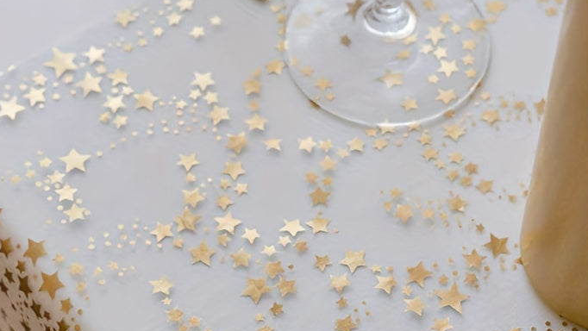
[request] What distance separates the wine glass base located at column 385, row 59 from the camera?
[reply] About 55.1 centimeters from the camera.
